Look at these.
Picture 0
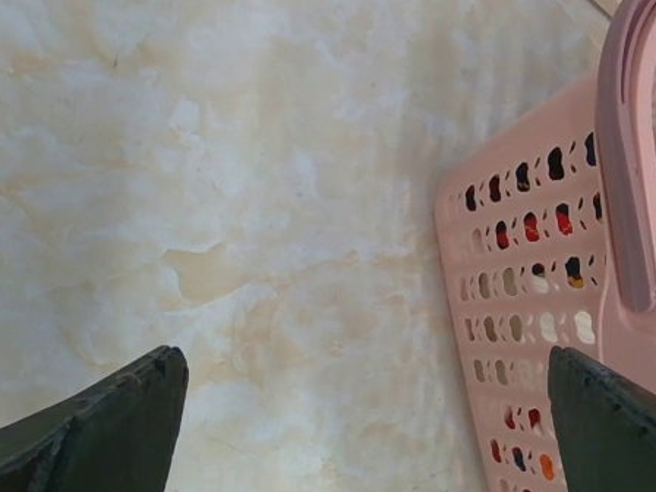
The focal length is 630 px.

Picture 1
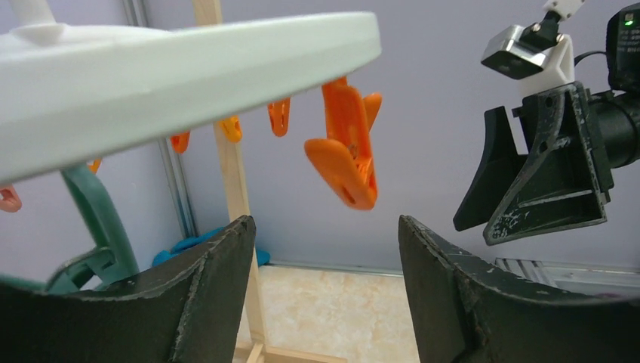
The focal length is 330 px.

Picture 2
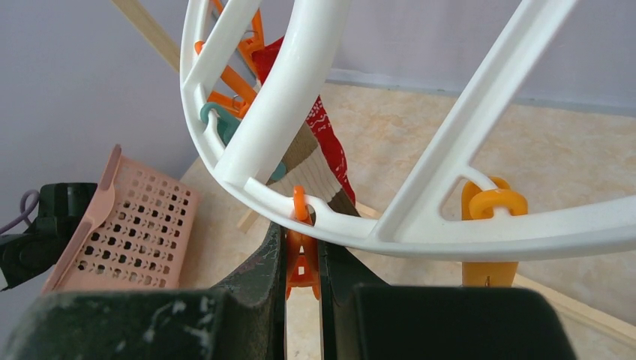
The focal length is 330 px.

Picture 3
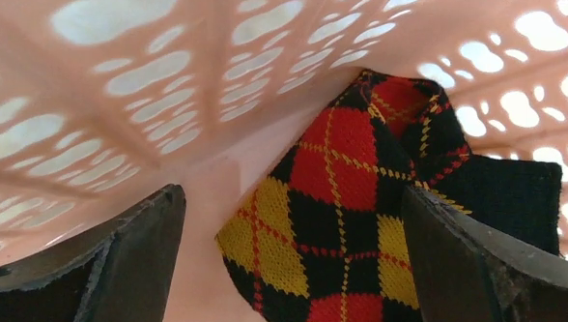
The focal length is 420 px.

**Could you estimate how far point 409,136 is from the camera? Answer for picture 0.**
14.5 inches

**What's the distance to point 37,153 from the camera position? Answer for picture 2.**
24.2 inches

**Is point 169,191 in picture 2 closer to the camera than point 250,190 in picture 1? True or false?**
true

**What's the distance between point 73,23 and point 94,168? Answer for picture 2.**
11.3 inches

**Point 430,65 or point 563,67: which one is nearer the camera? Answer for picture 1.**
point 563,67

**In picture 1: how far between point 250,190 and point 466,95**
19.5 inches

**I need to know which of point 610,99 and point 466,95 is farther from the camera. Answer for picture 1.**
point 466,95

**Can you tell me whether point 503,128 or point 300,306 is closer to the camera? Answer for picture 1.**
point 503,128

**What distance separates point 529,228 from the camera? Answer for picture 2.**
3.2 inches

